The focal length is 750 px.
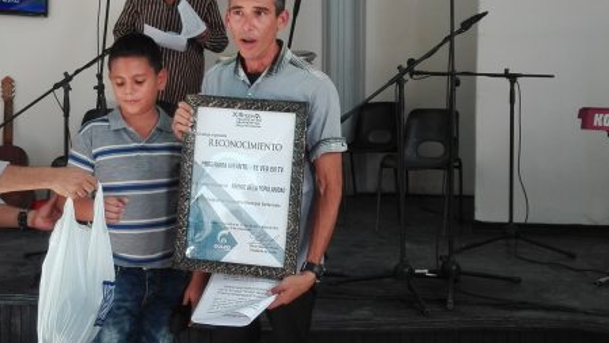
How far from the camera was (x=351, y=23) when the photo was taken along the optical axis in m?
6.48

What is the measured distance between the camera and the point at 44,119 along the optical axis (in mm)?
5326

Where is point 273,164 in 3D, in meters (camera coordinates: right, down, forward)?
(-0.08, -0.02, 1.99)

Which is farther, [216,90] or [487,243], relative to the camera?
[487,243]

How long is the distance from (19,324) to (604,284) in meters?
2.79

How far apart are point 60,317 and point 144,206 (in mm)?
399

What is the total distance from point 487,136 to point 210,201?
356 centimetres

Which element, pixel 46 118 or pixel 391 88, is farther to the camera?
pixel 391 88

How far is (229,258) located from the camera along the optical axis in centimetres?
202

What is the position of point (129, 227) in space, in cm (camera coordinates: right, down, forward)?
(-50, 16, 212)

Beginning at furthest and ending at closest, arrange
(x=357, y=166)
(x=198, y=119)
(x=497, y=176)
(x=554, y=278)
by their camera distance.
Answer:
1. (x=357, y=166)
2. (x=497, y=176)
3. (x=554, y=278)
4. (x=198, y=119)

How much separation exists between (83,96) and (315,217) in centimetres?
355

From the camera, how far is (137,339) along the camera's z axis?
223 centimetres

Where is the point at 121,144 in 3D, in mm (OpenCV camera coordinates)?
(-522, -77, 2104)

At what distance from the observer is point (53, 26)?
207 inches

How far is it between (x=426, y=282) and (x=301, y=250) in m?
1.72

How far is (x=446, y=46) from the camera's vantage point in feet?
20.6

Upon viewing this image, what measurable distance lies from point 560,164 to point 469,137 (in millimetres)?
1234

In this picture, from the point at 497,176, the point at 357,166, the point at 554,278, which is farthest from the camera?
the point at 357,166

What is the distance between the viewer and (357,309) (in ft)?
10.7

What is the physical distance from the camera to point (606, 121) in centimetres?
365

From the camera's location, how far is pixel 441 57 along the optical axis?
6327mm

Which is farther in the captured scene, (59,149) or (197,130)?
(59,149)
